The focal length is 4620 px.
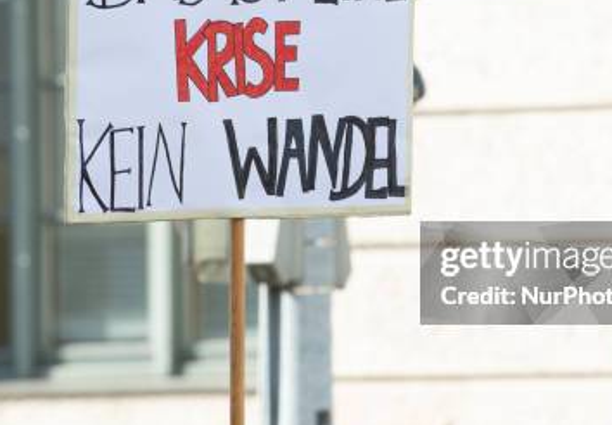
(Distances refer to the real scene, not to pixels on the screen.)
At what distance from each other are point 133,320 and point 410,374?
155 cm

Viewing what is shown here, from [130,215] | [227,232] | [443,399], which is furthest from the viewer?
[443,399]

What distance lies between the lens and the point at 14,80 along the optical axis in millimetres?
15554

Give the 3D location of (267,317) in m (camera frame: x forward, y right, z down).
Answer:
(11.34, -0.10, 0.26)

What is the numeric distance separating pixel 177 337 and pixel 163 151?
6.91m

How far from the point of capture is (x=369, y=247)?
14463 millimetres

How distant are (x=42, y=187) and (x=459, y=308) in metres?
2.08

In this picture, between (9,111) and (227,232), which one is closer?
(227,232)

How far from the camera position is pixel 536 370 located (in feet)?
46.8

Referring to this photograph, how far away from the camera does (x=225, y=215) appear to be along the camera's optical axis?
28.1 ft

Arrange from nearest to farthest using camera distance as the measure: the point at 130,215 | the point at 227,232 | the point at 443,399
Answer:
the point at 130,215 → the point at 227,232 → the point at 443,399

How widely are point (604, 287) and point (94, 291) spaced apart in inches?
133

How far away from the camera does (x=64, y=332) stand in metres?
15.8

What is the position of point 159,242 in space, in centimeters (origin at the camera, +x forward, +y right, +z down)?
(1547, -49, 10)

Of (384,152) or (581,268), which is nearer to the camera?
(384,152)

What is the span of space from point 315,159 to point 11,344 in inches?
284

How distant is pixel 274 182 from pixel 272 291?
2633 millimetres

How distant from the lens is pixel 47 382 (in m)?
15.5

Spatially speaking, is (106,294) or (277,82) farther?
(106,294)

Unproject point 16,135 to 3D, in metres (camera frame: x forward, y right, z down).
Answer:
(15.57, -0.98, -0.26)

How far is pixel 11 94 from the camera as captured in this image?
51.4 feet

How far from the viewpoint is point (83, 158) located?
8.59m

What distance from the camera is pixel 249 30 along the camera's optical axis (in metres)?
8.66
